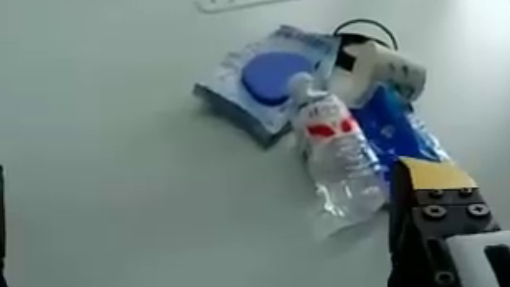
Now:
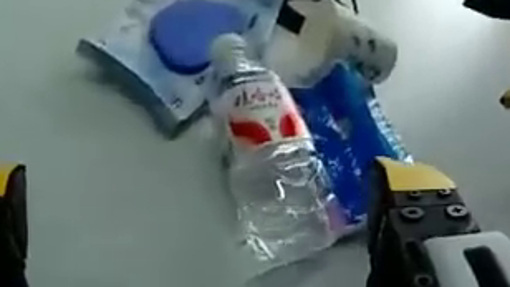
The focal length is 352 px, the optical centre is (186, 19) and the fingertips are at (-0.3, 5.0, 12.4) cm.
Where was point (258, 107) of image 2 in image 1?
[325, 116]
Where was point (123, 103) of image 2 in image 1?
[227, 129]
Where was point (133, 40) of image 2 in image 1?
[230, 84]
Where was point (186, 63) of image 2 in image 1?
[272, 96]
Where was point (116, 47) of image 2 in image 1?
[220, 89]
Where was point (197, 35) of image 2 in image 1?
[278, 75]
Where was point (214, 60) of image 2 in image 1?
[291, 94]
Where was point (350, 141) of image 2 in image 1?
[393, 141]
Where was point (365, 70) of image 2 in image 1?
[402, 90]
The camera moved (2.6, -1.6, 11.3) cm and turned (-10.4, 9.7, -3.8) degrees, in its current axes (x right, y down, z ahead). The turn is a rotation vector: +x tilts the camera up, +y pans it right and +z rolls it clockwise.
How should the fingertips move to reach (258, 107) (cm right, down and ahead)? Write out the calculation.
In image 1: (325, 116)
Lens distortion: too large to triangulate
Depth by eye ≈ 21.0 cm
Right of the camera ≈ 4.4 cm
Down from the camera ≈ 5.4 cm
From the fingertips = (right, down, depth) − fingertips = (4.4, 5.4, 21.0) − (-0.3, 5.0, 12.4) = (4.7, 0.4, 8.6) cm
Between the fingers? no
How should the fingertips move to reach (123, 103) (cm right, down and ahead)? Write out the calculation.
In image 1: (227, 129)
Lens distortion: small
With the camera's turn undone = (227, 129) rotated by (10.4, -9.7, 3.8) degrees = (162, 62)
Disparity in y = 62 − 103 = -41 px
Pixels from centre = 62 − 19 = 43 px
Depth = (focal length × move down − pixels from centre × move ahead) / disparity = (352 × (-1.6) − 43 × 11.3) / (-41) = (-563.2 − 485.9) / (-41) = -1049.1 / (-41) = 25.6 cm
Right of the camera ≈ -4.7 cm
Down from the camera ≈ 6.3 cm
From the fingertips = (right, down, depth) − fingertips = (-4.7, 6.3, 25.6) − (-0.3, 5.0, 12.4) = (-4.4, 1.3, 13.2) cm
Between the fingers? no
